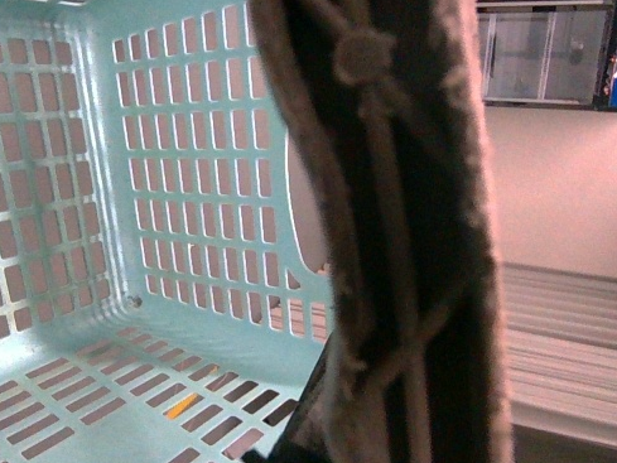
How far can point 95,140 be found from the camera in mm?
316

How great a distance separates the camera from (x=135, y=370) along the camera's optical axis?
290 mm

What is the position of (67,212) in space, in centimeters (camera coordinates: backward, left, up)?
(-31.5, 15.1, 1.2)

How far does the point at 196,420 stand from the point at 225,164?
147 mm

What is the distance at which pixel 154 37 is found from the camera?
0.313 meters

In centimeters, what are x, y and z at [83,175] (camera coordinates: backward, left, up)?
(-31.9, 14.2, 3.5)

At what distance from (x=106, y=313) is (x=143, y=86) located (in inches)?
6.16

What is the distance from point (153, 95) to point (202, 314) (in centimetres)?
14.1

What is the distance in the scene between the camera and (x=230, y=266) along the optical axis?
31.4 centimetres

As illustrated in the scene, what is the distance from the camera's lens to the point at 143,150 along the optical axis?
0.313m

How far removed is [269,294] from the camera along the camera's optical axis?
0.294 m

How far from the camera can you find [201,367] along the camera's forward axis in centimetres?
29.3

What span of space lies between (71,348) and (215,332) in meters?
0.090

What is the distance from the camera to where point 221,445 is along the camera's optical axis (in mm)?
263

